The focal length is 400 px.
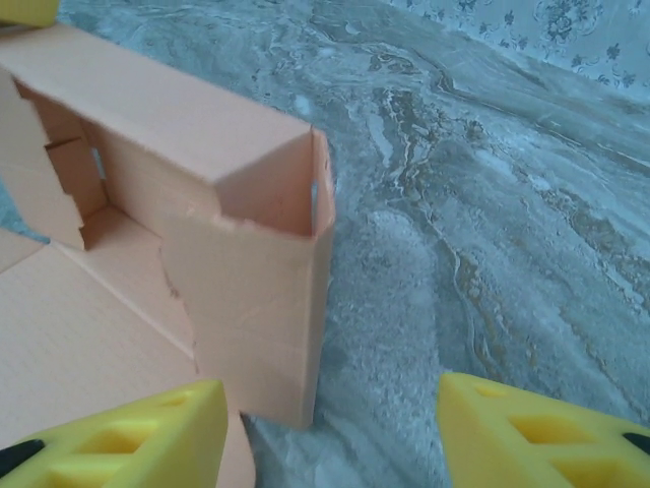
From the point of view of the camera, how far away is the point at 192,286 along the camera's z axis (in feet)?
0.355

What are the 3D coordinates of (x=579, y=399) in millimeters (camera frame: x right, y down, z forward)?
(107, 65, 166)

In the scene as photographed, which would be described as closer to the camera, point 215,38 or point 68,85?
point 68,85

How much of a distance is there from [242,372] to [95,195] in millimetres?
154

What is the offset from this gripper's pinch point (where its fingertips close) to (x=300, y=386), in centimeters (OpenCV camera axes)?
(-0.9, 1.0, 3.3)

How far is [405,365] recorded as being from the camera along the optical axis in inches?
6.83

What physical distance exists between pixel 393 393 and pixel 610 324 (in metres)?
0.116

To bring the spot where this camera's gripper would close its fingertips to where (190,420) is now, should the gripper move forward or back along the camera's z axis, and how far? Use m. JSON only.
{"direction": "back", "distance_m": 0.021}

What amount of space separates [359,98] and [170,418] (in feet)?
1.025

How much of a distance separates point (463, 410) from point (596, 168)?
10.86 inches

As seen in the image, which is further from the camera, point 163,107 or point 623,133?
point 623,133

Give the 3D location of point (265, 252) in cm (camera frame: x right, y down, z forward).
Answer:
(-1.4, 0.2, 9.0)

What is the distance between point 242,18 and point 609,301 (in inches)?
18.01

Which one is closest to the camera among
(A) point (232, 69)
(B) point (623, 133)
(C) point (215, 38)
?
(B) point (623, 133)

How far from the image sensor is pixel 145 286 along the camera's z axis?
0.644 feet

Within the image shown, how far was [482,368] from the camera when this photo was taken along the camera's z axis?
0.174 metres

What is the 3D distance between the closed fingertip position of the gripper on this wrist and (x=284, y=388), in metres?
0.042

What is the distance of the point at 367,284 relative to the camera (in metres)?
0.203

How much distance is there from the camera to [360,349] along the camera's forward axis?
0.584 feet

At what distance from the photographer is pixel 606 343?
0.184 meters

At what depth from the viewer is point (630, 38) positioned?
0.374m

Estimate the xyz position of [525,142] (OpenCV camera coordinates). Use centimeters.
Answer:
(15.1, -7.7, 29.8)

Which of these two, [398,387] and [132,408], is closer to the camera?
[132,408]

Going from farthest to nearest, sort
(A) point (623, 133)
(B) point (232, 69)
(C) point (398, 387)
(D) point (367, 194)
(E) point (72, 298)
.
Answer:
1. (B) point (232, 69)
2. (A) point (623, 133)
3. (D) point (367, 194)
4. (E) point (72, 298)
5. (C) point (398, 387)

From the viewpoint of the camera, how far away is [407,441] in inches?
5.99

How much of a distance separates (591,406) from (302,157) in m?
0.158

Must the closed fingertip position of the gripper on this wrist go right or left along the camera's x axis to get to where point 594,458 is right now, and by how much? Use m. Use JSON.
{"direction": "right", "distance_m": 0.038}
